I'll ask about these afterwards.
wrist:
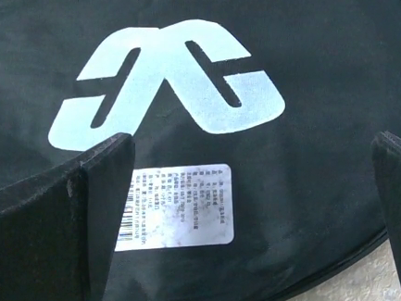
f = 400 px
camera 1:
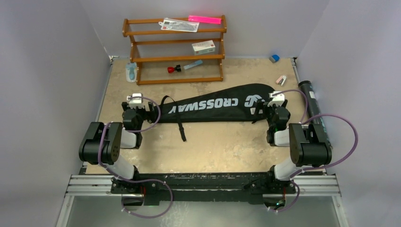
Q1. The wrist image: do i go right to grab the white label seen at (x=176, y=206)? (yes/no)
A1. no

